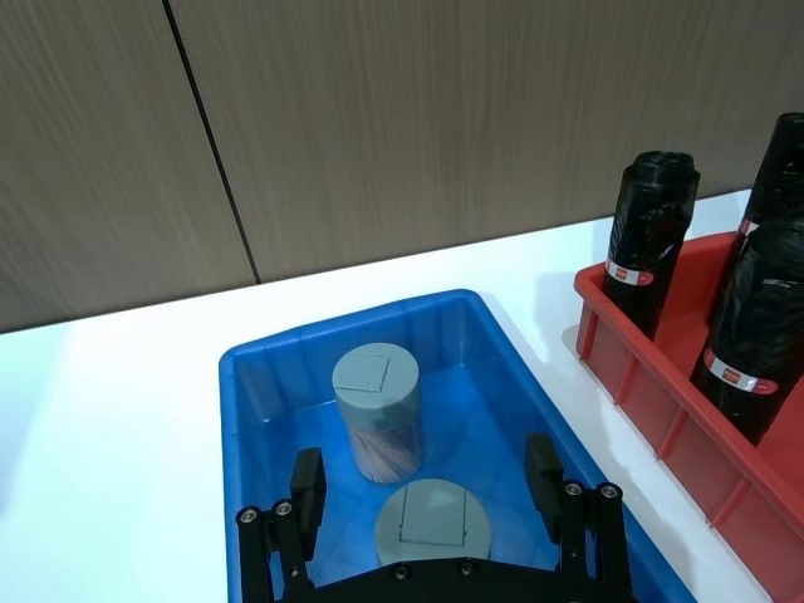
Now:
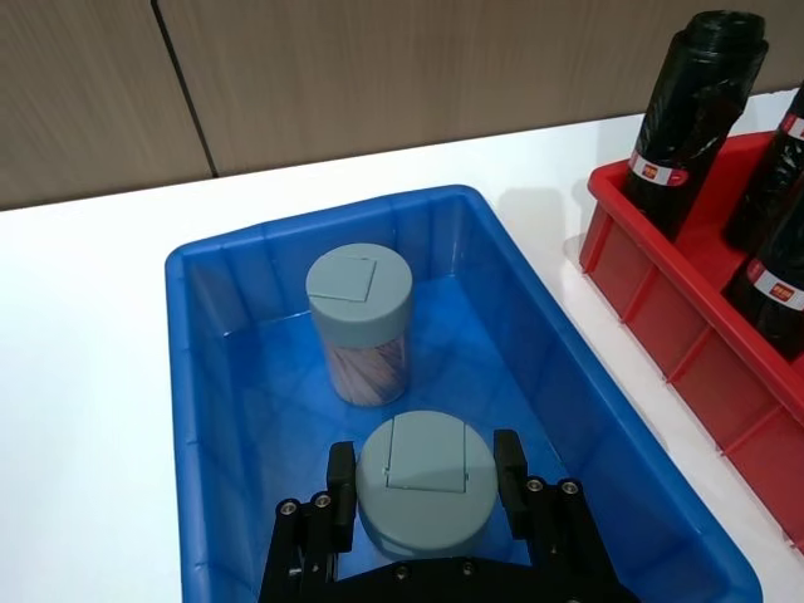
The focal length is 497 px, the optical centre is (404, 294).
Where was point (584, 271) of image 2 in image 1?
[581, 359]
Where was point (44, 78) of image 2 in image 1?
[128, 213]
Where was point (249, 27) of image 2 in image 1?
[289, 165]
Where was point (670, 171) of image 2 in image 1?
[637, 273]
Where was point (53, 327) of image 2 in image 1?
[121, 417]
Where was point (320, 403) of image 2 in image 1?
[346, 482]
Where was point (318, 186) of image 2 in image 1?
[345, 288]
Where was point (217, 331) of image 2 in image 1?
[259, 418]
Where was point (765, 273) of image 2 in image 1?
[716, 360]
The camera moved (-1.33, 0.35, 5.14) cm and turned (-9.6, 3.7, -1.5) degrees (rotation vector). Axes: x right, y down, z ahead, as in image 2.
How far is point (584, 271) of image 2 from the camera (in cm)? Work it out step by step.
Same point in image 1: (581, 359)
Lens distortion: small
With the camera's turn undone = (581, 359) rotated by (9.6, -3.7, 1.5) degrees = (544, 279)
Shift in x = 544 − 584 = -40 px
Pixels from centre = 544 − 404 = 140 px
Depth = (focal length × move right − pixels from centre × move ahead) / shift = (497 × (-1.33) − 140 × 5.14) / (-40) = (-661.01 − 719.6) / (-40) = -1380.61 / (-40) = 34.5 cm
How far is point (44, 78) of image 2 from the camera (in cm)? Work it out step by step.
Same point in image 1: (128, 213)
Lens distortion: small
With the camera's turn undone = (128, 213) rotated by (9.6, -3.7, 1.5) degrees = (74, 111)
Shift in y = 111 − 78 = 33 px
Pixels from centre = 111 − 294 = -183 px
Depth = (focal length × move down − pixels from centre × move ahead) / shift = (497 × 0.35 − (-183) × 5.14) / 33 = (173.95 − (-940.62)) / 33 = 1114.57 / 33 = 33.8 cm
